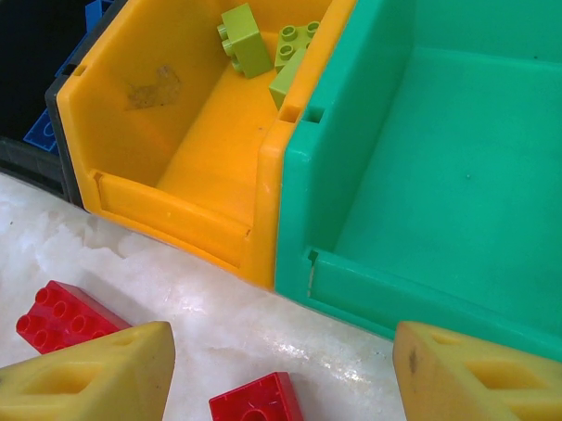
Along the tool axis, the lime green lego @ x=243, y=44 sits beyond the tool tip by 17.5 centimeters.
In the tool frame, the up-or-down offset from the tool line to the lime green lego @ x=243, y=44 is 6.2 centimeters up.
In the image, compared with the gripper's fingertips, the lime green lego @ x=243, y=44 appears higher.
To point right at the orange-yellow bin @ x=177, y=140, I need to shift 6.8 centimeters left and 0.6 centimeters up.
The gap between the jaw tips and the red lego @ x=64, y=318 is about 15.2 centimeters.
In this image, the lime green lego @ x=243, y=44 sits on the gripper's left.
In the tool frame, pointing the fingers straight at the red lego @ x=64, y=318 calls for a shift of 11.4 centimeters left and 6.5 centimeters down.
